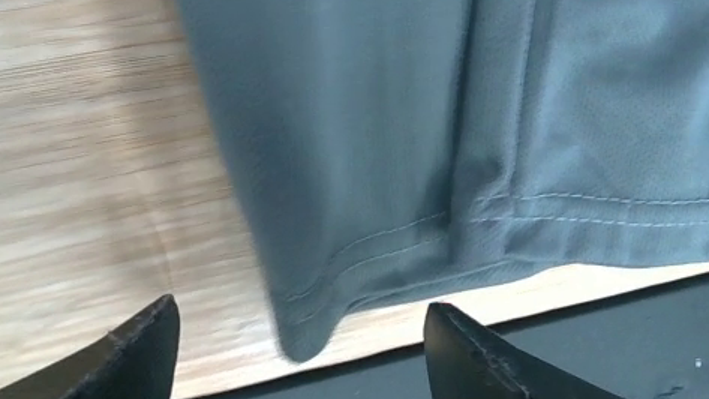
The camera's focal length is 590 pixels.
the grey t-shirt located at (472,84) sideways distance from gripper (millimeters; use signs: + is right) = 42
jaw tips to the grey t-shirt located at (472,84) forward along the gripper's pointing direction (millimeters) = 42
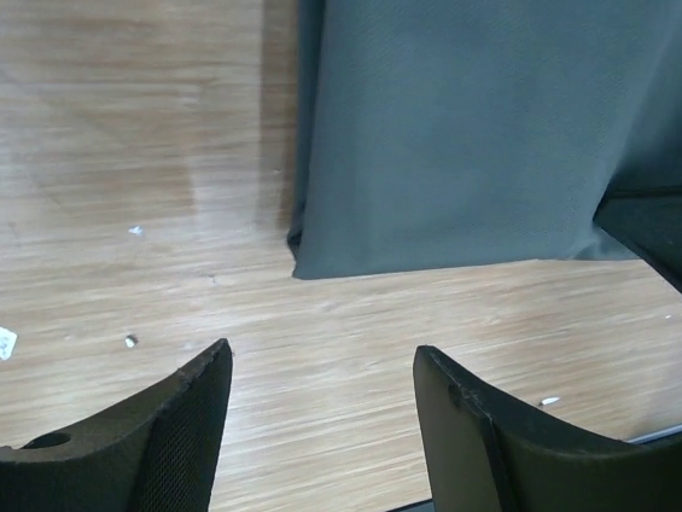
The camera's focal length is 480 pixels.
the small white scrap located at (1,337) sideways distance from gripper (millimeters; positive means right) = -128
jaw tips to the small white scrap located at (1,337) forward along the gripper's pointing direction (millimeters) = 24
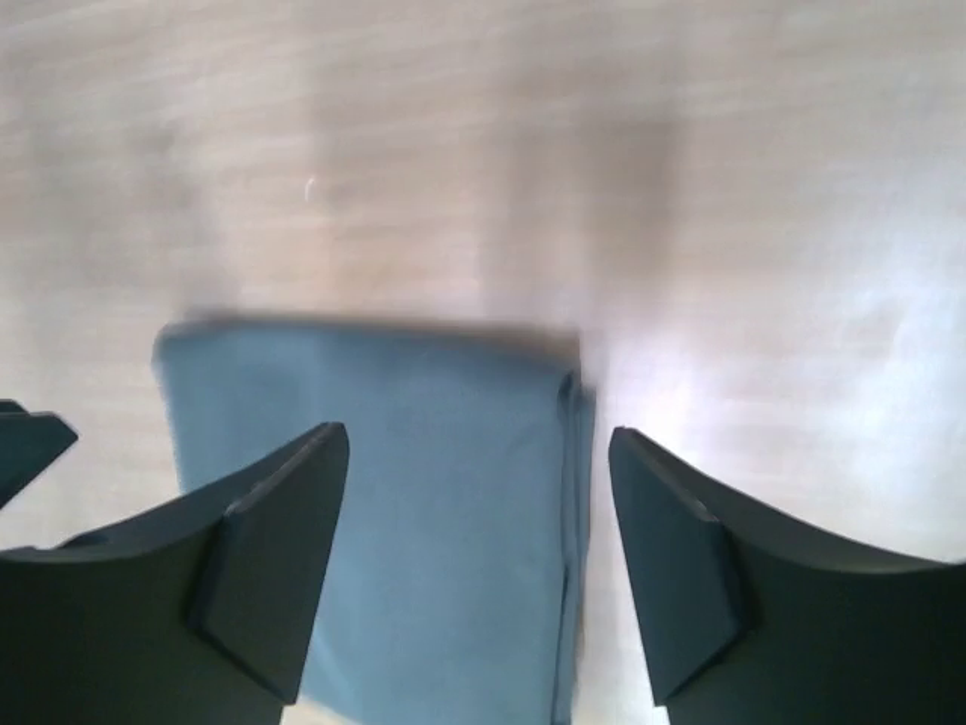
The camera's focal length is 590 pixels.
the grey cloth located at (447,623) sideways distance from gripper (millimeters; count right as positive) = -15
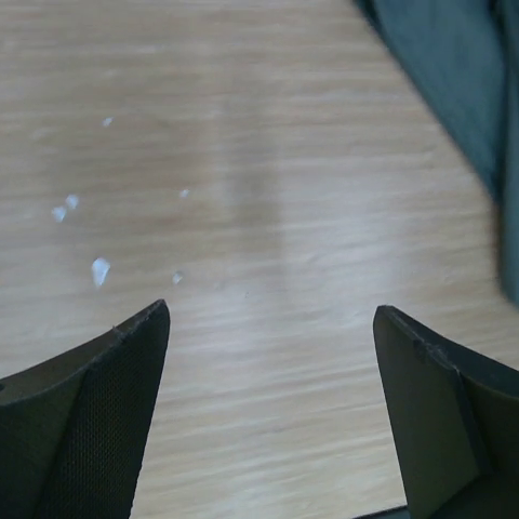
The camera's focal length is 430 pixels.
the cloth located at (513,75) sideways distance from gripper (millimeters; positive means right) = 160
